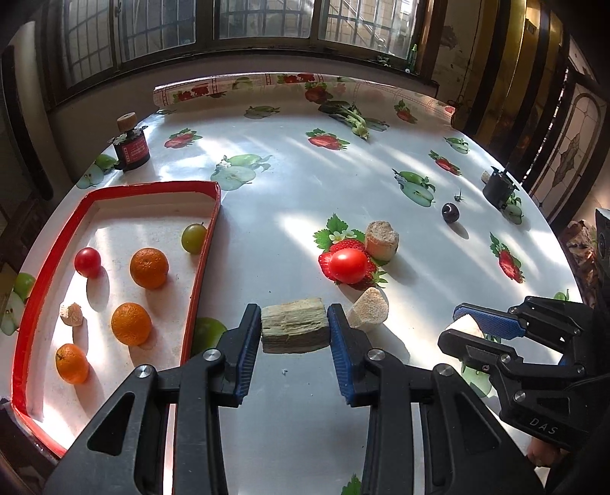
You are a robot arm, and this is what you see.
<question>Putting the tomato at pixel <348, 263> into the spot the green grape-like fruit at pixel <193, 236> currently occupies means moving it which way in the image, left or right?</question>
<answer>Left</answer>
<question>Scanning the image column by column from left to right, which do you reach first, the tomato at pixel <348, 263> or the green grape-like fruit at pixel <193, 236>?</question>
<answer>The green grape-like fruit</answer>
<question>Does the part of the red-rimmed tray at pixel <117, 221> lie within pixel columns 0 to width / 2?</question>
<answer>Yes</answer>
